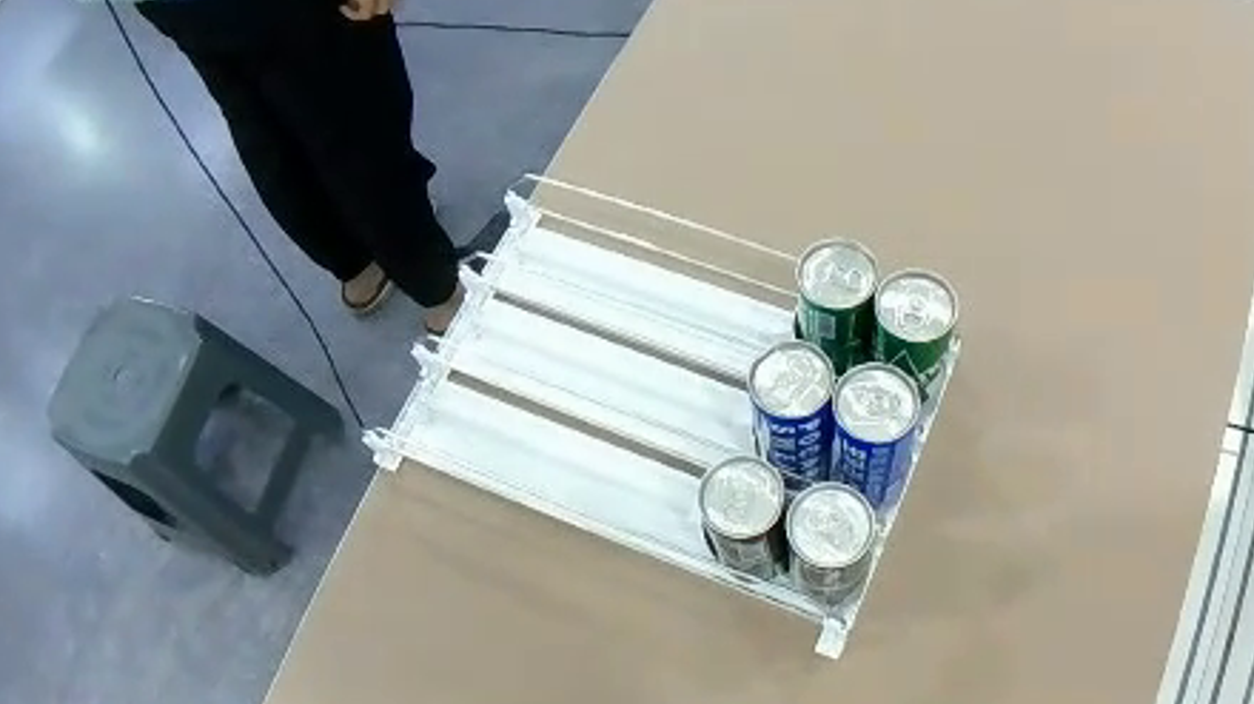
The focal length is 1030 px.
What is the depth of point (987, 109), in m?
0.84
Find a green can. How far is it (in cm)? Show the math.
Pixel: (839, 275)
Endpoints: (799, 307), (873, 307)
Size in pixels = 873 − 799 = 74 px
Real size ≈ 4.6 cm
Distance from the camera = focal length × real size ÷ size in pixels = 1030 × 4.6 ÷ 74 = 64.0 cm
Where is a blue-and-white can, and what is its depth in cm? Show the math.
Pixel: (876, 397)
Endpoints: (837, 435), (914, 438)
Size in pixels = √((914 − 837)² + (438 − 435)²) = 77 px
Real size ≈ 4.6 cm
Distance from the camera = focal length × real size ÷ size in pixels = 1030 × 4.6 ÷ 77 = 61.5 cm
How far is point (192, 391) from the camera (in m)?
1.37
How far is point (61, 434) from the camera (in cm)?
133.8
